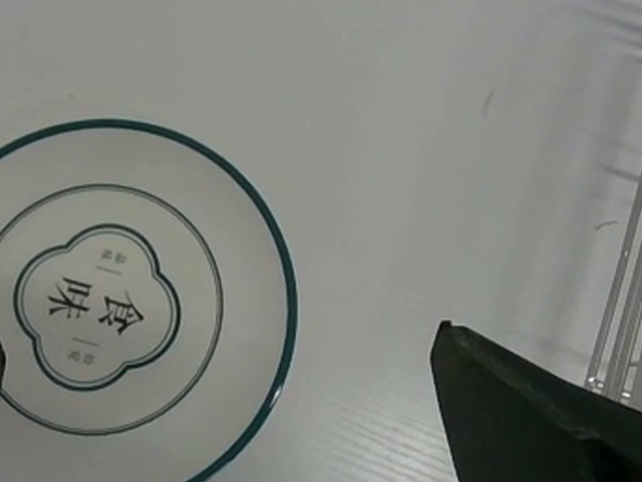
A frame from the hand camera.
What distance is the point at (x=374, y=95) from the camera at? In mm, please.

I'd estimate 380 millimetres.

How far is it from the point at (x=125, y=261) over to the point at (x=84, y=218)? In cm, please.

The distance is about 3.0 centimetres.

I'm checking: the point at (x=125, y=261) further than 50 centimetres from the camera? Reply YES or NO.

NO

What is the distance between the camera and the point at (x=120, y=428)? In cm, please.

About 32.2 centimetres.

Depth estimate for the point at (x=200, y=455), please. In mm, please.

It's 322 millimetres away.

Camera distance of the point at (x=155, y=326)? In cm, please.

That's 33.6 centimetres.

